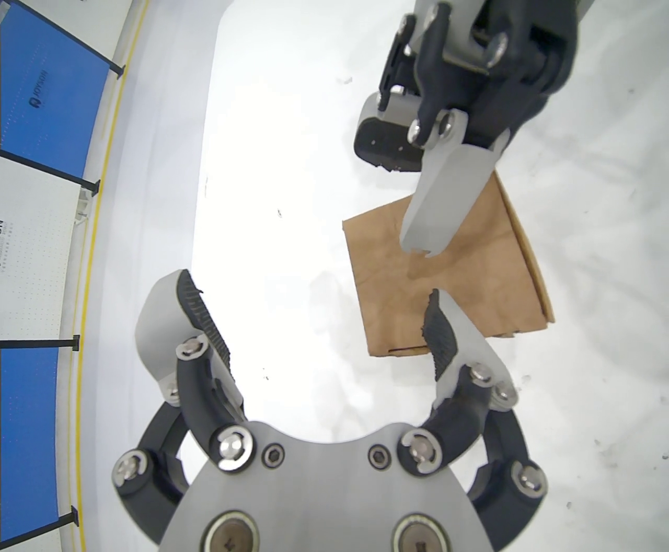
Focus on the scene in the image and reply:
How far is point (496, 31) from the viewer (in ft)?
0.21

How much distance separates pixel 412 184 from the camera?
0.22m

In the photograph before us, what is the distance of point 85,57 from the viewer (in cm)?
209.2

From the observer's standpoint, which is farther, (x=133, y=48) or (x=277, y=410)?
(x=133, y=48)

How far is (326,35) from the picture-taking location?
28.6cm

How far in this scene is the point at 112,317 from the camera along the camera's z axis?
1.75m

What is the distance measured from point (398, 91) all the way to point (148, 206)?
209.2cm

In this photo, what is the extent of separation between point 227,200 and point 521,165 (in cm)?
31.2

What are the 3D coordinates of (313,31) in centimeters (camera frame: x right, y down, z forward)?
(-1.5, -31.6, 29.6)

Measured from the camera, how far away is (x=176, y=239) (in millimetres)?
1504

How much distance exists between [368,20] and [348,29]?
23mm

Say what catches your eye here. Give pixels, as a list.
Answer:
- carton (455,293)

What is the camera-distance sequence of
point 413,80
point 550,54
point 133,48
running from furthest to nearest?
point 133,48 → point 413,80 → point 550,54

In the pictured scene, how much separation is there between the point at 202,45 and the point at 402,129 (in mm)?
2486

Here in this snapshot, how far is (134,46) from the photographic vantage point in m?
2.41

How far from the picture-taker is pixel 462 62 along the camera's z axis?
7.4 centimetres

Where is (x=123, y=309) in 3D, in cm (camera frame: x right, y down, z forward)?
(-140.4, 18.3, 168.6)

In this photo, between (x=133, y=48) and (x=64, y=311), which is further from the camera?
(x=133, y=48)
